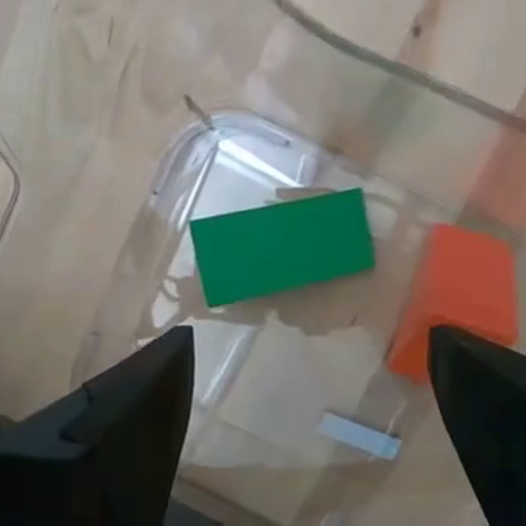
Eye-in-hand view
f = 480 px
What is the depth value of the green block near (281, 244)? I need it in inches.
Answer:
6.6
Which one are the fingertips closer to: the bin near (228, 139) or the orange-red block near (456, 298)?
Answer:
orange-red block
Before approaching the green block near (281, 244), how far must I move horizontally and vertically to be lined up? I need it in inches.
Answer:
0.1 to the left; 0.2 up
